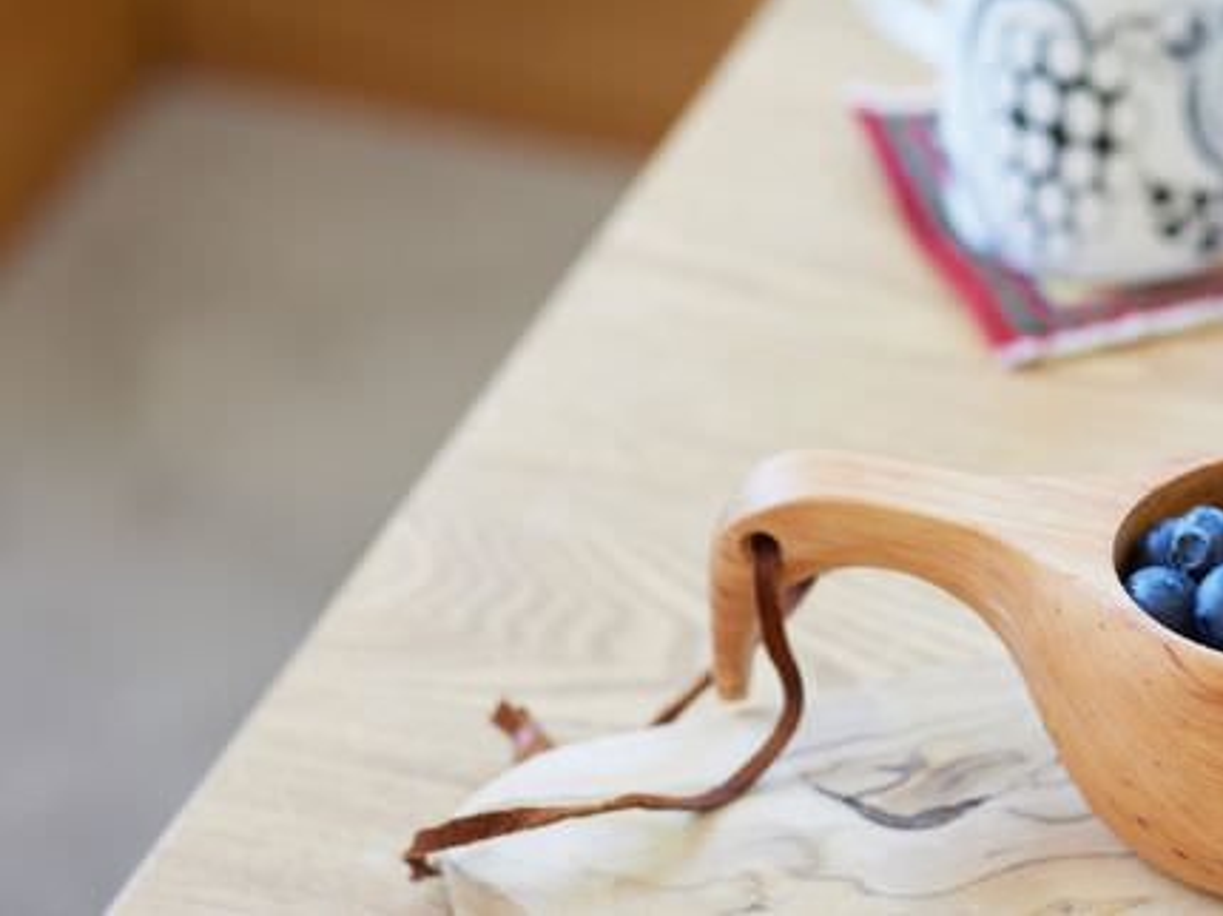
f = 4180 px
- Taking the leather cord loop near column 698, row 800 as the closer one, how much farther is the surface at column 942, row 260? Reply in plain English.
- Roughly 19.6 centimetres.
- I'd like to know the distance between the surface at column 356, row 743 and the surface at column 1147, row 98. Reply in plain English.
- Looks like 21.8 centimetres.
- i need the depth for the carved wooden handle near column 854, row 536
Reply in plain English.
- The camera is 71.6 centimetres from the carved wooden handle near column 854, row 536.
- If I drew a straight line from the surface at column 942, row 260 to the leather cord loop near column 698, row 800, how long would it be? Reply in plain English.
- Looks like 22.4 centimetres.
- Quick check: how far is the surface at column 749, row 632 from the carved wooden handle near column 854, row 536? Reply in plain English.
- I get 3.5 centimetres.
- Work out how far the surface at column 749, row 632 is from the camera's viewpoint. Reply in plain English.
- The depth is 73.9 centimetres.
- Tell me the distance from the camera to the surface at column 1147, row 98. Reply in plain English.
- 87.7 centimetres from the camera.
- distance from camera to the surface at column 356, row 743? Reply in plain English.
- About 78.5 centimetres.
